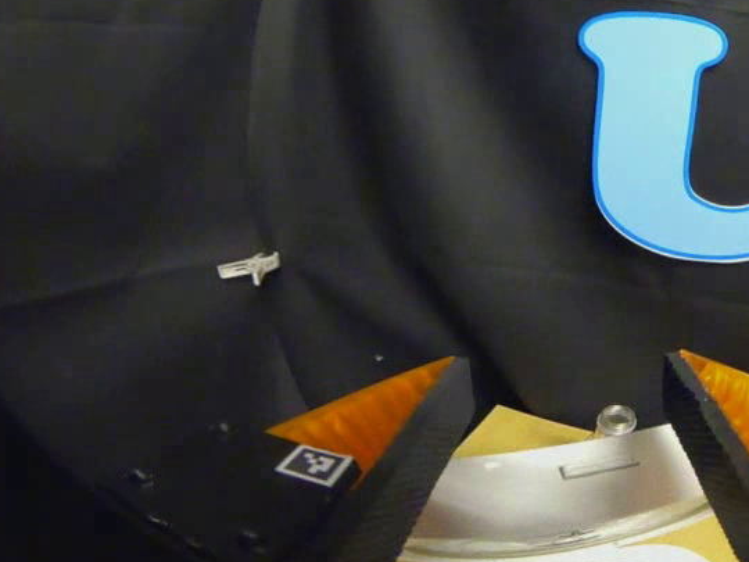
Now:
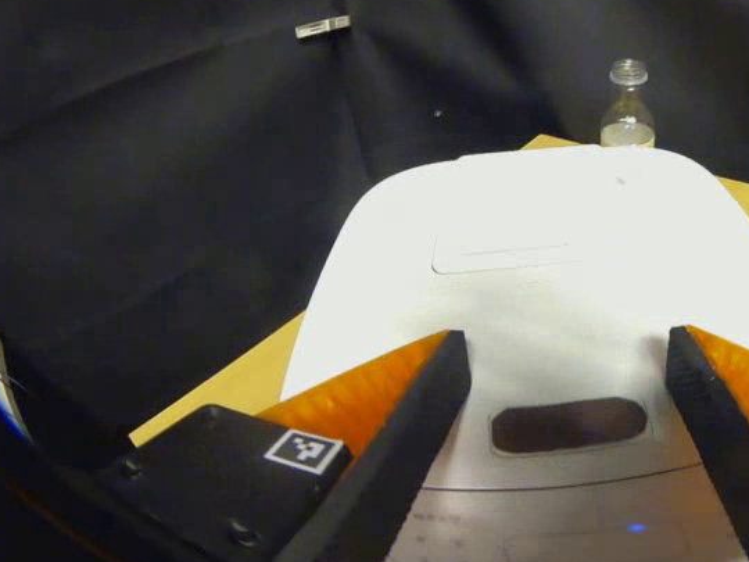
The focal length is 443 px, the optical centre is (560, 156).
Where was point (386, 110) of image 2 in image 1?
[322, 345]
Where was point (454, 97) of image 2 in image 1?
[396, 346]
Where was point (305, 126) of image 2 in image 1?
[235, 366]
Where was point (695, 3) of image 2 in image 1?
[679, 311]
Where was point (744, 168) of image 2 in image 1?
hidden
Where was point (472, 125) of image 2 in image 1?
hidden
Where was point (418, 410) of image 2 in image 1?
on the gripper
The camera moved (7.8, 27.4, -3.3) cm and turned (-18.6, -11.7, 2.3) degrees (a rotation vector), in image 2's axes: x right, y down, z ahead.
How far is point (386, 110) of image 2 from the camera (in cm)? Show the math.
Match in image 1: (322, 345)
Lens distortion: too large to triangulate
Estimated depth ≈ 81.4 cm
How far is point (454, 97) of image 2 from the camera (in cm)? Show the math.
Match in image 1: (396, 346)
Lens distortion: too large to triangulate
Estimated depth ≈ 79.4 cm
